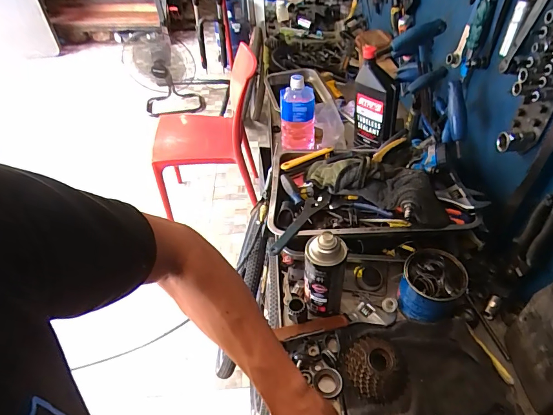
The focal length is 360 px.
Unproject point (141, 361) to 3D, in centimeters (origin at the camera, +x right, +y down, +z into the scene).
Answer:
(-52.8, 60.6, 146.2)

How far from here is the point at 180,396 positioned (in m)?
1.42

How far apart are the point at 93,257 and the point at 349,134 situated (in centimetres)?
91.4

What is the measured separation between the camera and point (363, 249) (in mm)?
692

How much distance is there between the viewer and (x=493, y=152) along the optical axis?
0.65 metres

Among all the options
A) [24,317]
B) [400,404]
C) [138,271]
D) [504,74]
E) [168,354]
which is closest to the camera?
[24,317]

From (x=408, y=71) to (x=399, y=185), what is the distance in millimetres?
365

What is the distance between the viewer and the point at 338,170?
2.293ft

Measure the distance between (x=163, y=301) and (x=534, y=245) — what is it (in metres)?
1.07

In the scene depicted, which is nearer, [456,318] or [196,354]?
[456,318]

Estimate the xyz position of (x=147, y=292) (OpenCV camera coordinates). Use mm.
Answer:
(-413, 277, 1210)

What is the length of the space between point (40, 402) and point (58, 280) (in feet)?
0.26

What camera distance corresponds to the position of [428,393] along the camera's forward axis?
53.1 cm

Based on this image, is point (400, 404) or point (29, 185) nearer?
point (29, 185)

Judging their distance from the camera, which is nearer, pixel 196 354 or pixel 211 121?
pixel 196 354

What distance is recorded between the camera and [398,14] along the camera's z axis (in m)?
0.97

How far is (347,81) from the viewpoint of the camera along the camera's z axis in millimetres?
1285

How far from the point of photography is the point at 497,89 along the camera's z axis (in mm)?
639

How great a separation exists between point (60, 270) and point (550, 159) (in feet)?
2.04

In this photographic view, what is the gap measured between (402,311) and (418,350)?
0.07m

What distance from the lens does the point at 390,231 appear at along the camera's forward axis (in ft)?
2.07

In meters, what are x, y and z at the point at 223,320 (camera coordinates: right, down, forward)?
(-0.060, 0.133, 0.428)

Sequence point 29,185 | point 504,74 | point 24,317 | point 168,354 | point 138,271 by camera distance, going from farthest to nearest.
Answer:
1. point 168,354
2. point 504,74
3. point 138,271
4. point 29,185
5. point 24,317
